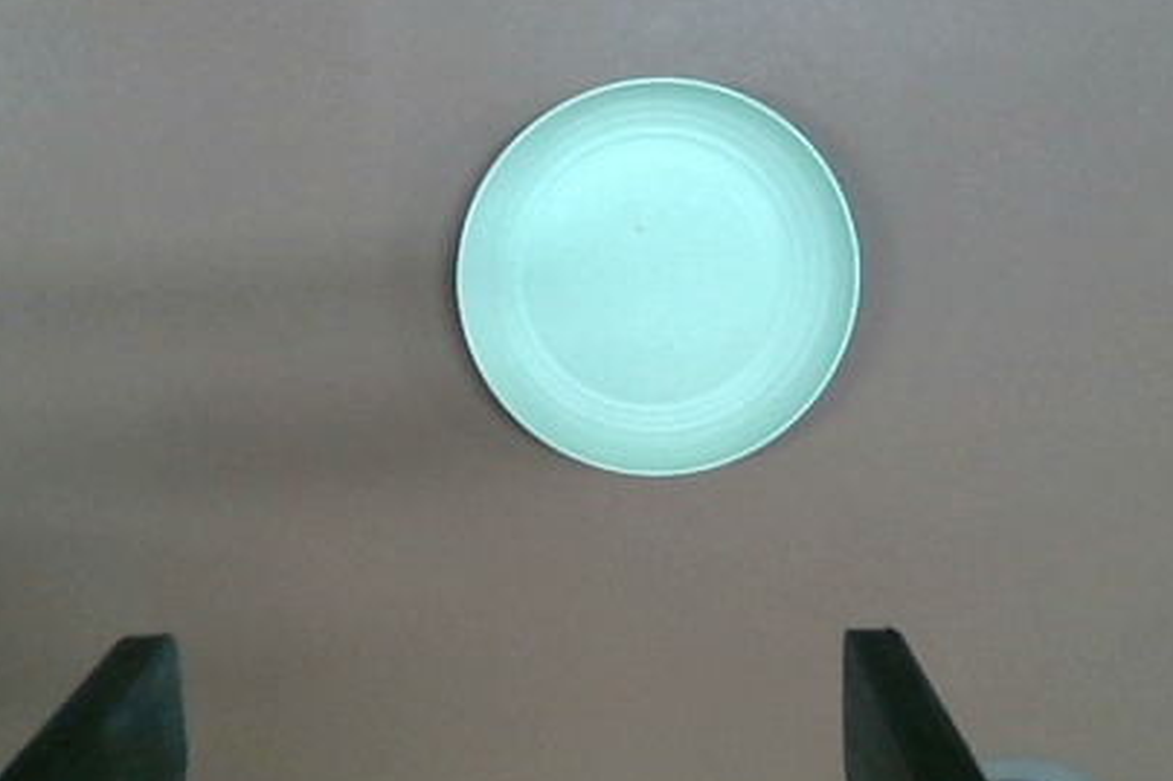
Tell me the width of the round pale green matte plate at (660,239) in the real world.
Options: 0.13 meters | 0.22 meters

0.22 meters

